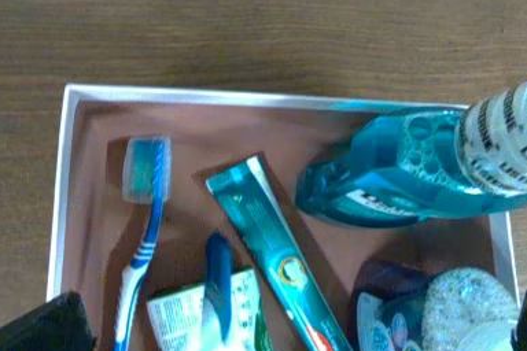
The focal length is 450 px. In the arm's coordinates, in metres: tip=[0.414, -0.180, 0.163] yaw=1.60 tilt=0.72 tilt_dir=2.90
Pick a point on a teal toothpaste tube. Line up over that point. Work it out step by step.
Teal toothpaste tube: pixel (240, 189)
Where the gripper would land: (240, 284)
Error right in the picture ≈ 0.001 m
Error up in the picture ≈ 0.052 m
Picture right, in the arm's axes = (cos(yaw), sin(yaw)) = (cos(1.60), sin(1.60)) = (-0.029, 1.000)
Picture up, in the arm's axes = (-sin(yaw), cos(yaw)) = (-1.000, -0.029)
Move = error right × picture right + error up × picture up = 0.001 × (-0.029, 1.000) + 0.052 × (-1.000, -0.029) = (-0.052, -0.001) m
Goal = tip + move = (0.414, -0.180) + (-0.052, -0.001) = (0.362, -0.181) m
Distance to move = √((-0.052)² + (-0.001)²) = 0.052 m
Lined up already (within 0.02 m)? 0.052 ≥ 0.02, so no
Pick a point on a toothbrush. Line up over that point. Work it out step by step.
Toothbrush: pixel (148, 150)
Where the gripper would land: (240, 284)
Error right in the picture ≈ -0.052 m
Error up in the picture ≈ 0.071 m
Picture right, in the arm's axes = (cos(yaw), sin(yaw)) = (cos(1.60), sin(1.60)) = (-0.029, 1.000)
Picture up, in the arm's axes = (-sin(yaw), cos(yaw)) = (-1.000, -0.029)
Move = error right × picture right + error up × picture up = -0.052 × (-0.029, 1.000) + 0.071 × (-1.000, -0.029) = (-0.069, -0.054) m
Goal = tip + move = (0.414, -0.180) + (-0.069, -0.054) = (0.345, -0.234) m
Distance to move = √((-0.069)² + (-0.054)²) = 0.088 m
Lined up already (within 0.02 m)? 0.088 ≥ 0.02, so no
